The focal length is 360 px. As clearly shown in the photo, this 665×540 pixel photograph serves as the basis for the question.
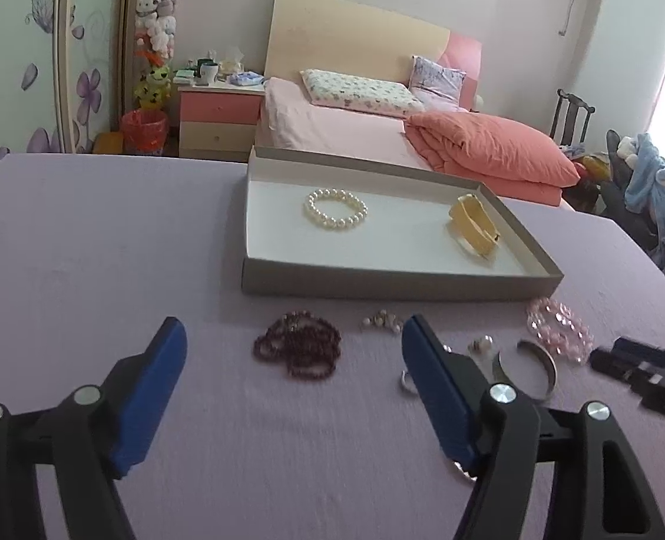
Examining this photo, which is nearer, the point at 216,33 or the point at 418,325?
the point at 418,325

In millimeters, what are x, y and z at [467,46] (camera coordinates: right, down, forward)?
(978, -1497, 2022)

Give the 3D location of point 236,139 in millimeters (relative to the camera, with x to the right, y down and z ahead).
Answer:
(-519, -707, 1834)

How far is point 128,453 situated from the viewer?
6.2 centimetres

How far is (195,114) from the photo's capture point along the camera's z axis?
1.68 meters

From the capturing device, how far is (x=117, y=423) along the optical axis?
0.06 meters

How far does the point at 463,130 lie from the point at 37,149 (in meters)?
1.58

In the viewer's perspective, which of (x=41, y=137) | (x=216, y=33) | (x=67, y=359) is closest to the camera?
(x=67, y=359)

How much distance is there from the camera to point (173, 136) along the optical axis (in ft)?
5.97

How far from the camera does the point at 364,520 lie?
161mm

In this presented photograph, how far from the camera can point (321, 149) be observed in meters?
1.27

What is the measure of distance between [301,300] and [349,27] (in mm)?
2107

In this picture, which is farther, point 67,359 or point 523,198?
point 523,198

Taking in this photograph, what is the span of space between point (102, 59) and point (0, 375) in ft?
6.11

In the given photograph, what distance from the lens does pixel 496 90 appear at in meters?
2.36

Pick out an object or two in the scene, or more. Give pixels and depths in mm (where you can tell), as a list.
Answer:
- cream-yellow watch [474,225]: 376 mm
- dark red bead strand [300,344]
- shallow grey tray [391,281]: 279 mm
- white pearl bracelet [336,208]

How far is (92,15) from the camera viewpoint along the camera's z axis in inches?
40.87

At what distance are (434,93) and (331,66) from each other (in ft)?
2.22
